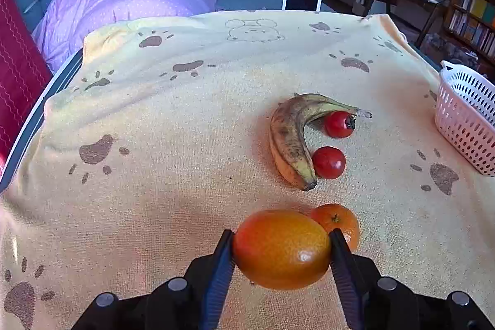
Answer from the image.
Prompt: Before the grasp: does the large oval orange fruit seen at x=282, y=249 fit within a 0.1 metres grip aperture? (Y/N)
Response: Y

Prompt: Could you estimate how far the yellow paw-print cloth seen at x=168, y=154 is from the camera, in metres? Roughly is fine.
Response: 0.22

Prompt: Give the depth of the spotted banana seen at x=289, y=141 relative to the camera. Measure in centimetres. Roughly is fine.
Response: 21

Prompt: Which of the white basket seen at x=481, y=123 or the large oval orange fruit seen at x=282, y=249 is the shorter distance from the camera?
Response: large oval orange fruit

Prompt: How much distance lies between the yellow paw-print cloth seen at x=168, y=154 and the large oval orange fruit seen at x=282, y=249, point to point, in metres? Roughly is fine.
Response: 0.16

